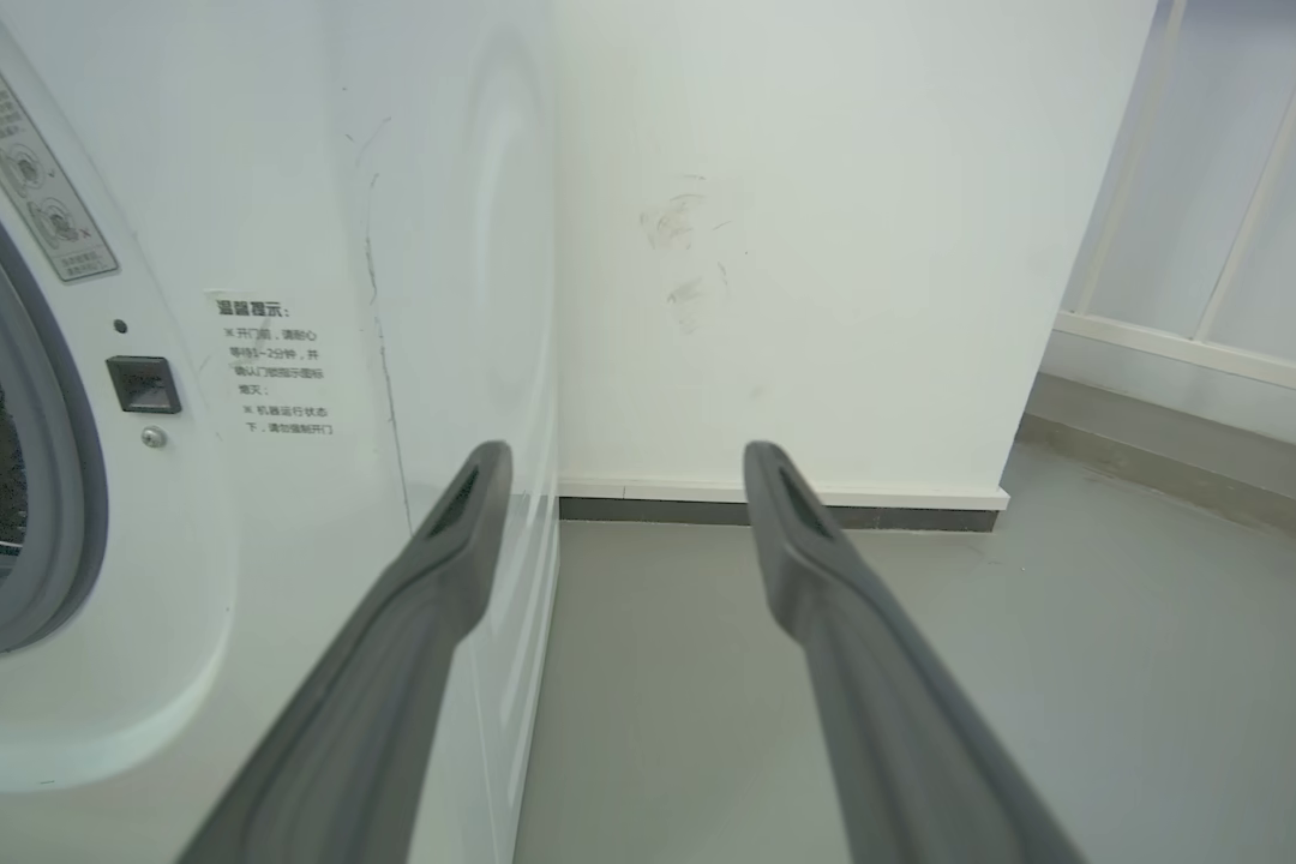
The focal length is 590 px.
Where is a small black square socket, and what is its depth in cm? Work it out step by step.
Location: (144, 384)
Opposite edges: (135, 356), (153, 413)
Span in the image = sqrt((153 - 135)^2 + (413 - 356)^2) = 60 px
True span ≈ 2.3 cm
Depth = focal length * true span / span in the image = 590 * 2.3 / 60 = 22.6 cm
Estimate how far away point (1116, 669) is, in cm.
70.3
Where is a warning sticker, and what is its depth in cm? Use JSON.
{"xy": [10, 151], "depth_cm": 18.3}
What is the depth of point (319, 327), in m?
0.188
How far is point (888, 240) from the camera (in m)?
0.773
